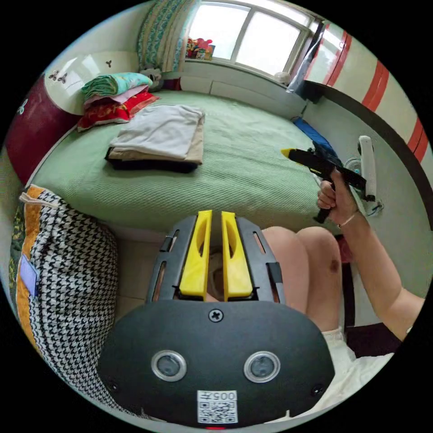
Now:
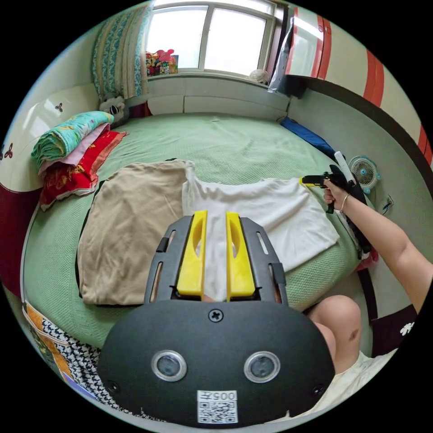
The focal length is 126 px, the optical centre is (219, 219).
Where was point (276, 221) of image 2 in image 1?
[256, 156]
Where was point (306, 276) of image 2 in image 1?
[272, 189]
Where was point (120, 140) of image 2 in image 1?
[154, 101]
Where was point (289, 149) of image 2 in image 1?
[289, 135]
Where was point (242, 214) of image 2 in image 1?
[232, 145]
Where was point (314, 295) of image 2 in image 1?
[280, 209]
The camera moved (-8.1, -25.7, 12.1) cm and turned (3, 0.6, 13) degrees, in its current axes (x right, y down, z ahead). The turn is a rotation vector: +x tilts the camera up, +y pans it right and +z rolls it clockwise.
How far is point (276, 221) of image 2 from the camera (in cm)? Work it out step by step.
Match in image 1: (256, 156)
Lens distortion: too large to triangulate
Depth ~ 34.5 cm
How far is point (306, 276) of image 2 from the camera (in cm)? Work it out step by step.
Match in image 1: (272, 189)
Lens distortion: too large to triangulate
Depth ~ 26.0 cm
